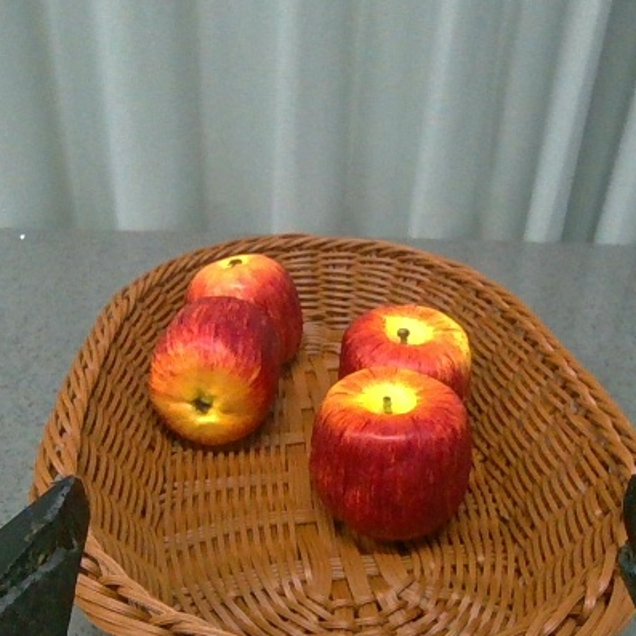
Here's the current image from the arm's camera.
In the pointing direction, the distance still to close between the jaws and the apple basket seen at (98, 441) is 139 millimetres.
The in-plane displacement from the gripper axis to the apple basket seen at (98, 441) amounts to 89 millimetres to the left and 99 millimetres down.
